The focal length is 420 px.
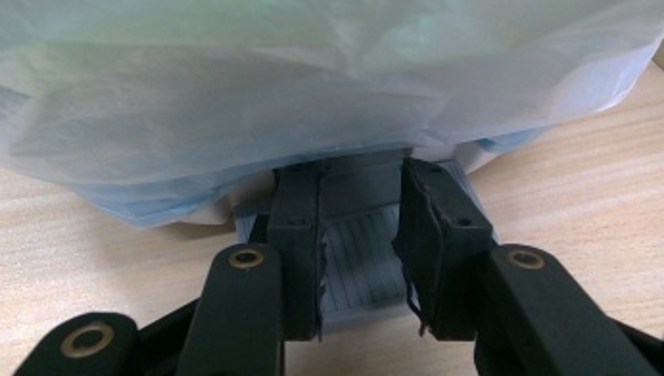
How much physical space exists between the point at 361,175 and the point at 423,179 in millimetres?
37

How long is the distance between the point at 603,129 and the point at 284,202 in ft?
0.54

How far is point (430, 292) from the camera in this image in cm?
7.8

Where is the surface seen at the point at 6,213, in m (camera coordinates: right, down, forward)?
(-0.113, 0.009, 0.142)

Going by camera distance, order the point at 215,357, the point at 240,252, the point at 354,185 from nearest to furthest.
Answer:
the point at 215,357 → the point at 240,252 → the point at 354,185

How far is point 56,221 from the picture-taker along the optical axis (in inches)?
5.57

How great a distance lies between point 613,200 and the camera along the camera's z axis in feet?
0.52

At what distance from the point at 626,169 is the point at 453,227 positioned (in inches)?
5.41

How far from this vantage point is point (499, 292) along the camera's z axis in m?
0.06

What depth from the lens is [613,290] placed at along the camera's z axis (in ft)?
0.44

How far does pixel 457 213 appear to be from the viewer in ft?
0.26

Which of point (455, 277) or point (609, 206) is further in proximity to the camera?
point (609, 206)

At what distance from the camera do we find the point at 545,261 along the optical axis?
70mm

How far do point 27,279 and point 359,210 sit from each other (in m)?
0.11

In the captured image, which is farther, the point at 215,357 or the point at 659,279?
the point at 659,279

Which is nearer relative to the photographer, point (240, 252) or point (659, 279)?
point (240, 252)

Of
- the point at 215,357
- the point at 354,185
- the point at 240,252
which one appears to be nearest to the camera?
the point at 215,357

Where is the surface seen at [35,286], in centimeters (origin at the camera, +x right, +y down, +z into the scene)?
(-9.2, 3.0, 12.8)

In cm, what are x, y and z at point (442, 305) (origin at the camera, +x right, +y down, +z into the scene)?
(2.0, 2.2, 7.7)

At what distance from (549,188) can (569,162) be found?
1.9 centimetres

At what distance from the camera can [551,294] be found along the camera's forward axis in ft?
0.20

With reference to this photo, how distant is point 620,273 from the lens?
0.14 meters
